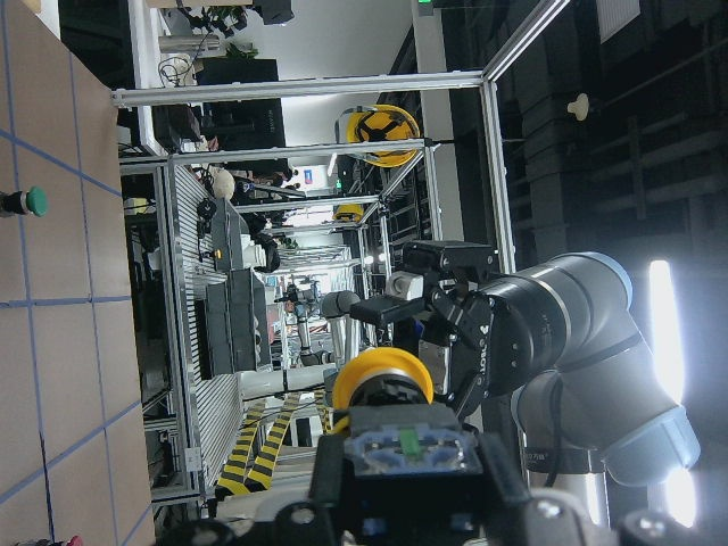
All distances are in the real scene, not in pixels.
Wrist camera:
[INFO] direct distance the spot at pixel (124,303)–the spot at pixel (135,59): 1045 mm
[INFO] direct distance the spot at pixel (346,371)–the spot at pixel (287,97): 1387 mm
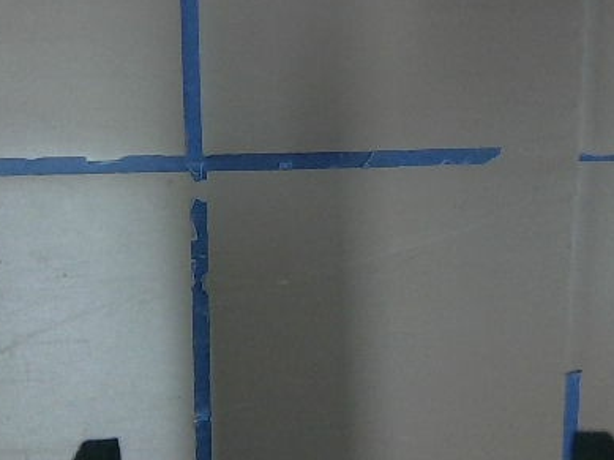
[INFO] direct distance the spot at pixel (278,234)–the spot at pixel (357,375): 105 mm
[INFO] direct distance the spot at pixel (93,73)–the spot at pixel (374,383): 256 mm
